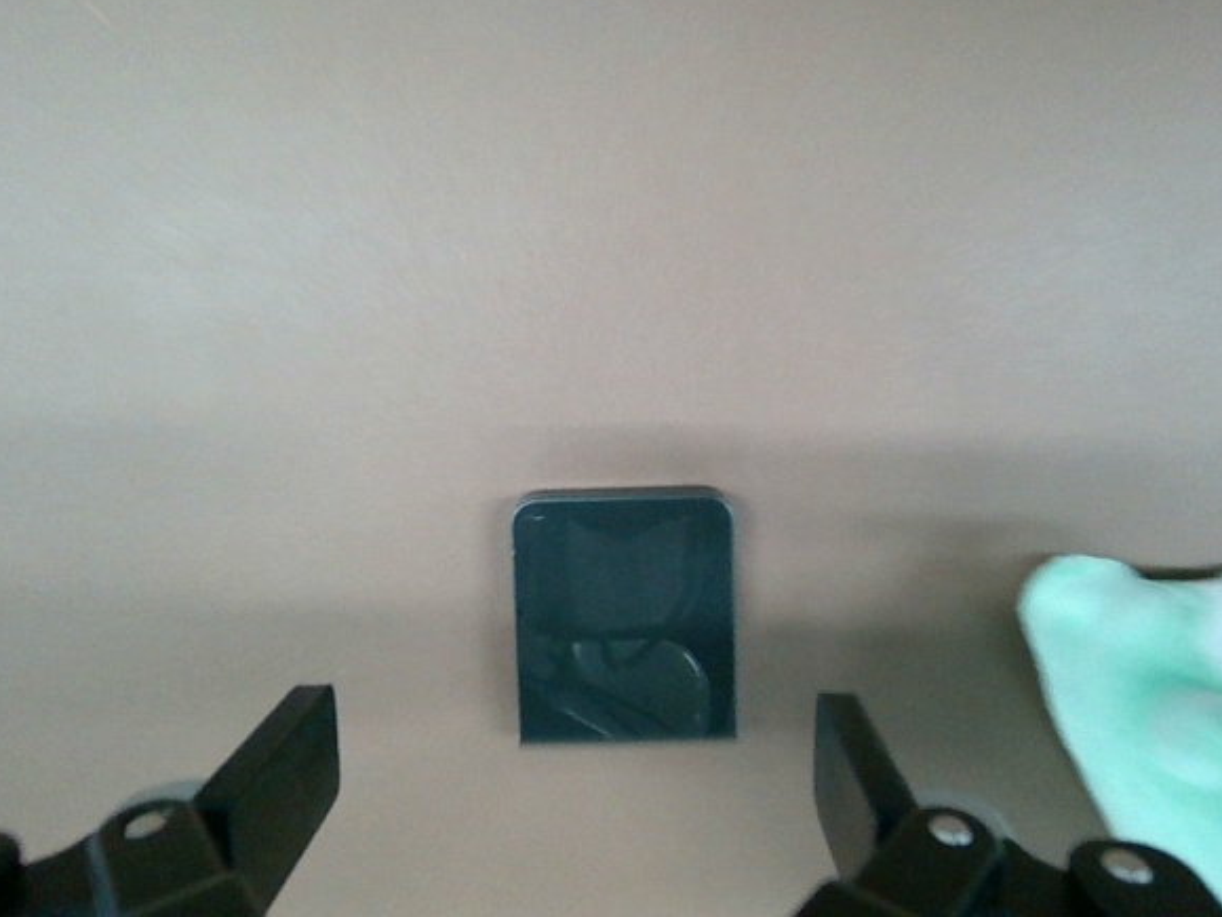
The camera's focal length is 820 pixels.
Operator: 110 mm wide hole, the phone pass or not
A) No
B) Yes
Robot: B) Yes
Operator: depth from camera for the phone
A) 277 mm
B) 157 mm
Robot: A) 277 mm
